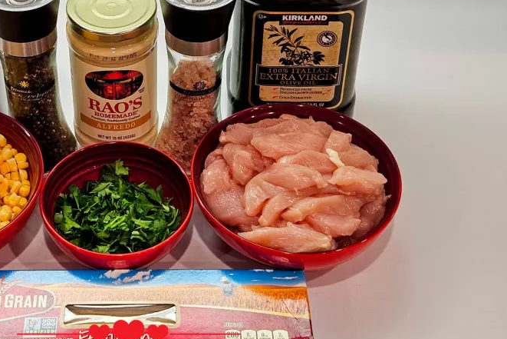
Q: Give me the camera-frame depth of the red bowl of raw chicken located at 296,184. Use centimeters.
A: approximately 106.5 centimeters
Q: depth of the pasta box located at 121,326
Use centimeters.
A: approximately 101.6 centimeters
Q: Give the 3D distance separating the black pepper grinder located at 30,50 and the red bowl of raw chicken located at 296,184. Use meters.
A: approximately 0.246 meters
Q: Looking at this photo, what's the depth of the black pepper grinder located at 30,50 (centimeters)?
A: approximately 111.7 centimeters
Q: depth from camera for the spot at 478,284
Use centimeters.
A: approximately 108.7 centimeters
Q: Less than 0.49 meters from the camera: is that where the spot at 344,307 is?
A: nope
